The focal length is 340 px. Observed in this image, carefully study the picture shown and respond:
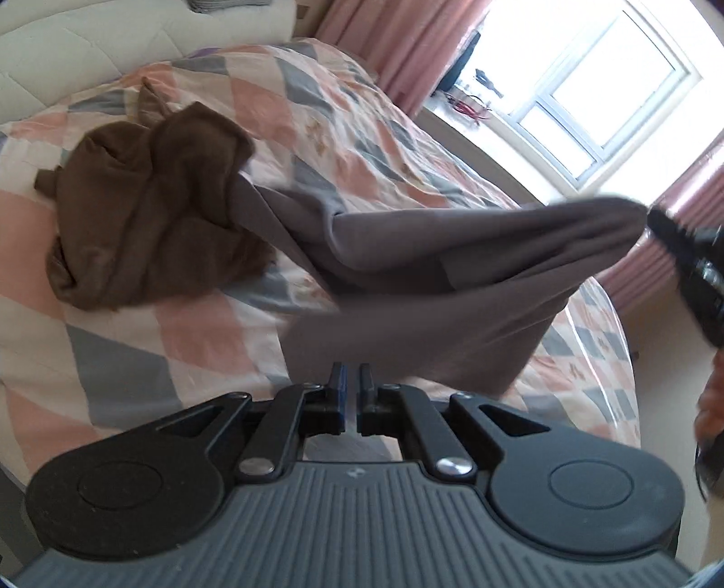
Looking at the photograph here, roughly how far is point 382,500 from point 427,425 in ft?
0.094

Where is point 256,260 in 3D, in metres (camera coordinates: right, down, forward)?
(-0.148, -0.040, 0.484)

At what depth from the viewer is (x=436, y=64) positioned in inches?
54.05

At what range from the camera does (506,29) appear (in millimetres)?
1652

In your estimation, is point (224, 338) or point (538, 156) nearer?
point (224, 338)

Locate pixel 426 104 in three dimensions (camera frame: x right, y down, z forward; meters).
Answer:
(0.402, -1.040, 1.678)

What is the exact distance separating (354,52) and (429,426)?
6.462ft

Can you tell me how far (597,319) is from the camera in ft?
3.548

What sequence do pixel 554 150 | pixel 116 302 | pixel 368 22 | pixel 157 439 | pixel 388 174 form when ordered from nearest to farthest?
pixel 157 439 → pixel 116 302 → pixel 388 174 → pixel 368 22 → pixel 554 150

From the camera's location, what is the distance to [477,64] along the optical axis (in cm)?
187.4

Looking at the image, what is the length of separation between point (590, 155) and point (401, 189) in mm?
2250

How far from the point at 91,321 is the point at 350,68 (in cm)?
111.7

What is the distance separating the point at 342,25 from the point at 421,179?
126.3 centimetres

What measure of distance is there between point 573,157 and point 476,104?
966mm

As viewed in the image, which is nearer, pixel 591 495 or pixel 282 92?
pixel 591 495

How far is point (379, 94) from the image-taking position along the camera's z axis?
1.047 metres

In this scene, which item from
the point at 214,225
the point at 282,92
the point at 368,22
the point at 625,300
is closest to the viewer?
the point at 214,225

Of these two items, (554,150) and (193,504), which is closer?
(193,504)

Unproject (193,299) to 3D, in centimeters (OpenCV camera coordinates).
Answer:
(-20.7, 1.5, 39.3)

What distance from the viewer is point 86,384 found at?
0.892 feet

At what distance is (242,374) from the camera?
0.408m

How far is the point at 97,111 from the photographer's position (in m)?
0.397

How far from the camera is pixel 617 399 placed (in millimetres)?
850
